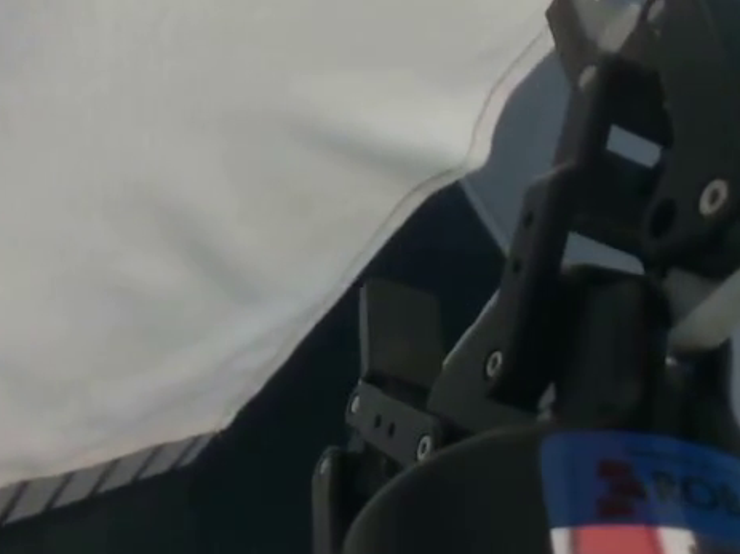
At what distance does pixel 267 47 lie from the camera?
417 mm

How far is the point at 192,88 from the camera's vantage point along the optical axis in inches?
16.29

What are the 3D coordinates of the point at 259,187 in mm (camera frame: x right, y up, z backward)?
(-59, 48, -517)

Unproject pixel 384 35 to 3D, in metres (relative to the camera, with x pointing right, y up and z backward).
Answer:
(0.007, 0.112, -0.453)

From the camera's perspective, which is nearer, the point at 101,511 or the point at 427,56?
the point at 427,56

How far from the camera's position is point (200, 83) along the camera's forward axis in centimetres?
41.5

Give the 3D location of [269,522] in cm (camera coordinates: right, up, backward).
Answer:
(-9.7, -23.8, -93.6)

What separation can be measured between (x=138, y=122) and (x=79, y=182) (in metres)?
0.041

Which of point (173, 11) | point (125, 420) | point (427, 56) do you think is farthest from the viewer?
point (125, 420)

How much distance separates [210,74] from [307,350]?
66.9cm

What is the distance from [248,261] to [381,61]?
6.61 inches

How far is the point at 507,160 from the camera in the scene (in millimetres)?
1330

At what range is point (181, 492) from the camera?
0.903 m

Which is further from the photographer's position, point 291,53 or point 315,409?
point 315,409

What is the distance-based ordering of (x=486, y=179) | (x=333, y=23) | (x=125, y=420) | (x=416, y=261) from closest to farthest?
(x=333, y=23) → (x=125, y=420) → (x=416, y=261) → (x=486, y=179)

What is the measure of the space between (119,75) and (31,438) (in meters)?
0.347

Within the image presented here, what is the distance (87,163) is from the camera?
0.423 m

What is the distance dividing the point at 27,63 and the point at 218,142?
118 millimetres

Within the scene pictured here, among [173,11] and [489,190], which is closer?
[173,11]

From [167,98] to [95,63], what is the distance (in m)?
0.045

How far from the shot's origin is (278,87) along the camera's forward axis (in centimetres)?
44.5

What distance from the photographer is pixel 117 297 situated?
1.774 feet

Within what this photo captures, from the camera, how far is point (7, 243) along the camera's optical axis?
1.456ft
